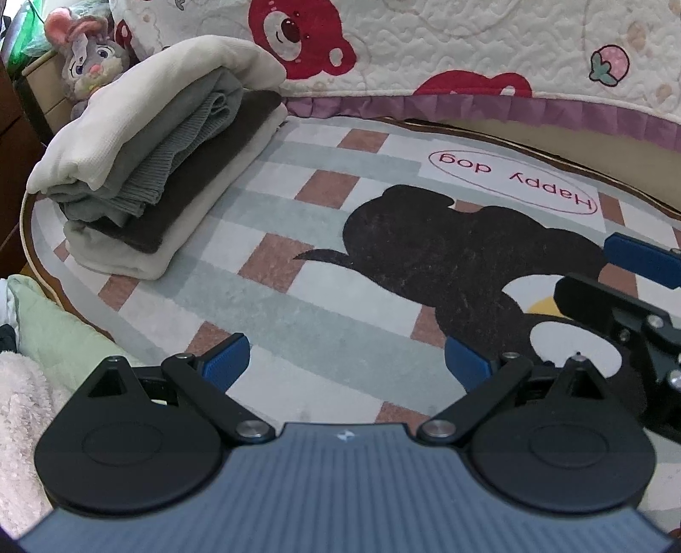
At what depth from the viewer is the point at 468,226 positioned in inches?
14.28

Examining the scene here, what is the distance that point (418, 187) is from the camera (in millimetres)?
413

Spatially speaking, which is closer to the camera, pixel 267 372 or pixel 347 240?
pixel 267 372

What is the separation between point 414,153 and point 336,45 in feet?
0.811

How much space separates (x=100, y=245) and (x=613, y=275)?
2.324 ft

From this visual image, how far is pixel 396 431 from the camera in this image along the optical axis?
0.061 meters

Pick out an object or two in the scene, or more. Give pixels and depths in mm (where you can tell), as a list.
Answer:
- rug (298,298): 328 mm
- toy bunny (87,64)
- bed cover (468,55): 376 mm

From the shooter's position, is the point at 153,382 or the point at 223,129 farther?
the point at 223,129

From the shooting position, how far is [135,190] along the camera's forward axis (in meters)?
0.284

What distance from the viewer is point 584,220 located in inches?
14.07

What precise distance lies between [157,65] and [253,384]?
0.348 metres

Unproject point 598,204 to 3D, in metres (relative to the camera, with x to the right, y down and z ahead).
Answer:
(0.402, -0.099, 0.370)

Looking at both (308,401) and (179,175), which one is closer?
(308,401)

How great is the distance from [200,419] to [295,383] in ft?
0.738

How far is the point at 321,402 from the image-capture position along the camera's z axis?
26.2 centimetres

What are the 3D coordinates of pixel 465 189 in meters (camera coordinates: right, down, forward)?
(0.169, -0.106, 0.403)

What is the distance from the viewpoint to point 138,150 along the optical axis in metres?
0.268

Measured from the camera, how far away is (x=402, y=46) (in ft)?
1.361
